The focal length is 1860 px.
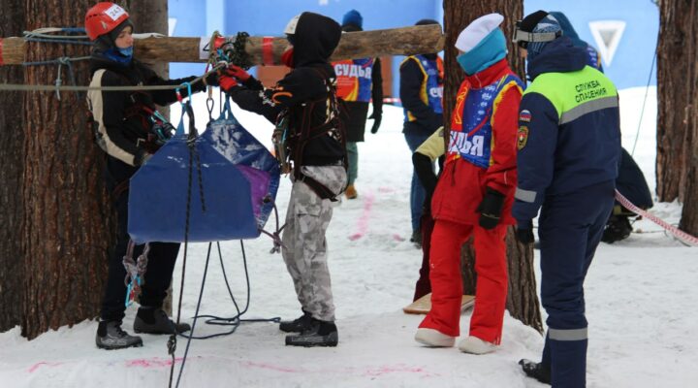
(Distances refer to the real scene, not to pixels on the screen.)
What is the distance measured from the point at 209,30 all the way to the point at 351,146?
18.0 meters

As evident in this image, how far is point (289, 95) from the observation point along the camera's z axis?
9.05m

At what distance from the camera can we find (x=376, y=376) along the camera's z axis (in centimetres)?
836

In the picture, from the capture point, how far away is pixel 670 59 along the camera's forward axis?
19.6 m

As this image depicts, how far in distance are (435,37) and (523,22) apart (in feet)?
5.24

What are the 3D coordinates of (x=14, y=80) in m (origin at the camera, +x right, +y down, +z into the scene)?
(-1.92, -0.65, 10.68)

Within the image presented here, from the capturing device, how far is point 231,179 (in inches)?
342

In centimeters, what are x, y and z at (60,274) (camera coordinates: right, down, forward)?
(-152, 42, 978)

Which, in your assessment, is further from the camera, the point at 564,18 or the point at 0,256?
the point at 0,256

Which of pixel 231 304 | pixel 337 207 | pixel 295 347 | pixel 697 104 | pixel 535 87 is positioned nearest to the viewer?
pixel 535 87

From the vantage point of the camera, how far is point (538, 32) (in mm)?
8242

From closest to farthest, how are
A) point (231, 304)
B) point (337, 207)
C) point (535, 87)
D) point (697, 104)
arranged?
point (535, 87)
point (231, 304)
point (697, 104)
point (337, 207)

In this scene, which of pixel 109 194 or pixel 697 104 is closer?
pixel 109 194

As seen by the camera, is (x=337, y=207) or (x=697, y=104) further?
(x=337, y=207)

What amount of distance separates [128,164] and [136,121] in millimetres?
302

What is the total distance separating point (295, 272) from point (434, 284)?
841 mm

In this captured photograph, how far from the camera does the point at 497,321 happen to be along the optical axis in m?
9.11

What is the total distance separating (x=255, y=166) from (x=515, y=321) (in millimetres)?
1807

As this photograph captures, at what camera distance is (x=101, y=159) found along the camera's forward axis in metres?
9.80

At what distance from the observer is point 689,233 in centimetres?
1625

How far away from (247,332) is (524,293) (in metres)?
1.59

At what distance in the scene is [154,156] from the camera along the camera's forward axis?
8695 millimetres

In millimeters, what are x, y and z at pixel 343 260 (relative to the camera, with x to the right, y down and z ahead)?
(-45, 566, 15836)
